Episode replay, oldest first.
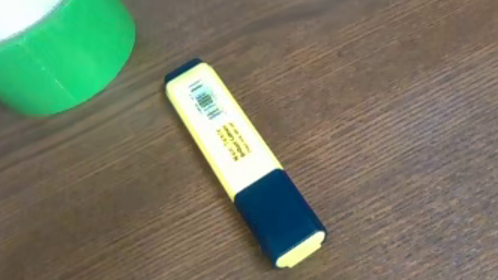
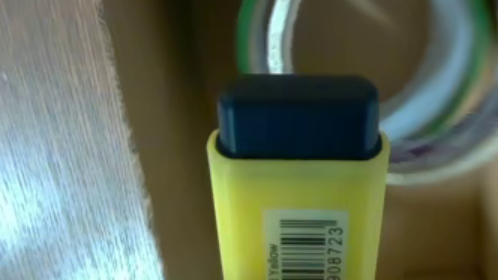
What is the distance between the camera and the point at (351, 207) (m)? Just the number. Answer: 0.066
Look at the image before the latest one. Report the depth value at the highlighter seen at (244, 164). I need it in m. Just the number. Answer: 0.206
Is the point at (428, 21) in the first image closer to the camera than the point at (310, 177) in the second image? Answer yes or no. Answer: no
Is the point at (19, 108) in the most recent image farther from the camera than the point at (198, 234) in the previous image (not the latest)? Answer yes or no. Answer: yes
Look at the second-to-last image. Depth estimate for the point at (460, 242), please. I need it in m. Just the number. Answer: 0.179
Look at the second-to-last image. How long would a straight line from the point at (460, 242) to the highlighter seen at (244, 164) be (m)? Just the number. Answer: 0.093
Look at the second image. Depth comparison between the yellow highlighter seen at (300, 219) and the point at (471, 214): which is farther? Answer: point at (471, 214)
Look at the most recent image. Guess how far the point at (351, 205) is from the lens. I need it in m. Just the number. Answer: 0.066
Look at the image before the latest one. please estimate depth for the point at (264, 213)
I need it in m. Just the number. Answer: 0.191
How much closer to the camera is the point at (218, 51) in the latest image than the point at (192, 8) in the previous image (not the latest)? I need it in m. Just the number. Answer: 0.058
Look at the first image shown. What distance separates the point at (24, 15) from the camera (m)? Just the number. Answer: 0.300
